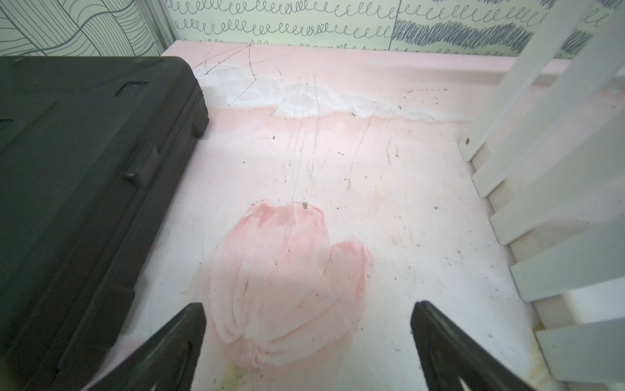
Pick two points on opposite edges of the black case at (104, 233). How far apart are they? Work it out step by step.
True span: about 21.9 cm
Endpoints: (104, 58), (104, 354)
Span in the image = 354 - 58 = 296 px
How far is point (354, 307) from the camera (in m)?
0.14
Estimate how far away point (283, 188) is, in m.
0.20
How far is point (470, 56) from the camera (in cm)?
32.8
